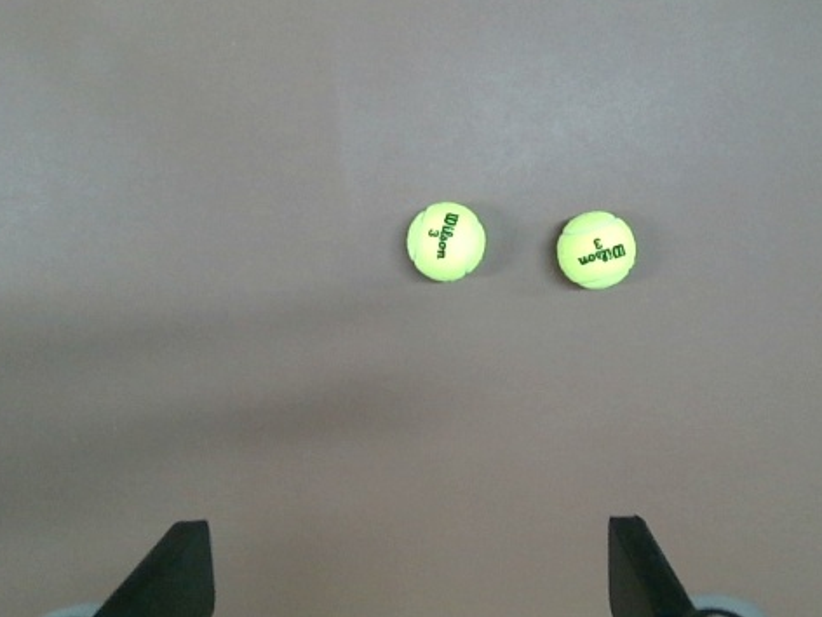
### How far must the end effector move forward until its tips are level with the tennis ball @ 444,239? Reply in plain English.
The fingertips would draw level with the tennis ball @ 444,239 after a forward move of 0.413 meters.

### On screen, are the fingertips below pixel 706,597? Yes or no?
No.

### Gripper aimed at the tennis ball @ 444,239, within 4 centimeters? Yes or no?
no

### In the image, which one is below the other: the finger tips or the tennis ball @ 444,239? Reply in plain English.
The finger tips appear below the tennis ball @ 444,239 in the image.

